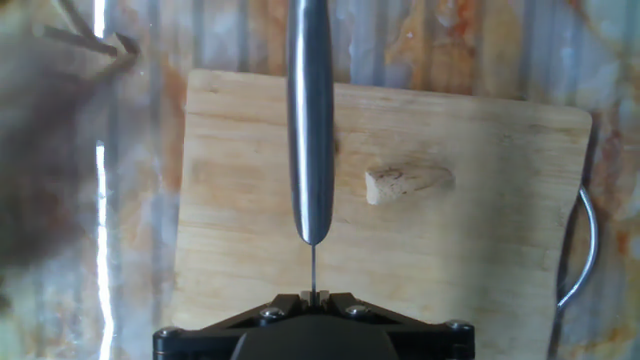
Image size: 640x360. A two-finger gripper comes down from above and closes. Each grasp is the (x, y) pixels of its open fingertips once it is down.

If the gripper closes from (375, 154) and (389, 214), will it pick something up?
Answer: Yes

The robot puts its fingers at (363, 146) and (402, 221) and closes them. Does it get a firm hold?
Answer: Yes

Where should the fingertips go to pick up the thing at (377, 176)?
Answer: [[377, 156], [390, 210]]

